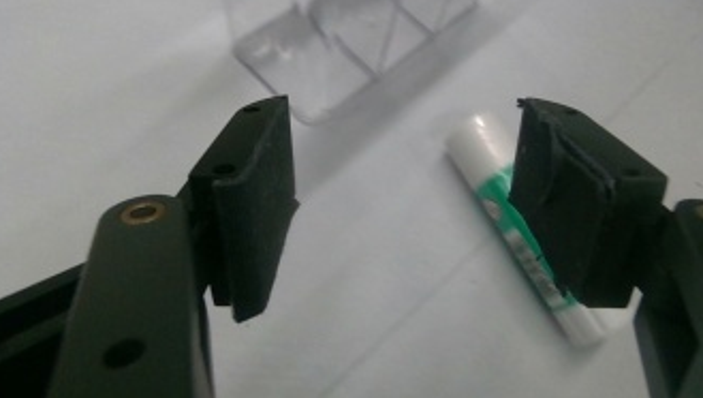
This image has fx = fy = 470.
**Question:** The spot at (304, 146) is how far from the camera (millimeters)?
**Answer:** 204 millimeters

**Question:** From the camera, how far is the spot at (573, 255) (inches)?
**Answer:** 3.5 inches

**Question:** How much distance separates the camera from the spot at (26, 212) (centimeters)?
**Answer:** 18.0 centimeters

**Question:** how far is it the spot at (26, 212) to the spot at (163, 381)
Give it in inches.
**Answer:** 6.5 inches

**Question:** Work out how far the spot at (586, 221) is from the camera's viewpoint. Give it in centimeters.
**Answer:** 8.5 centimeters

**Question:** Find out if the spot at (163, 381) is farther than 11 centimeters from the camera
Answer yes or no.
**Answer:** No

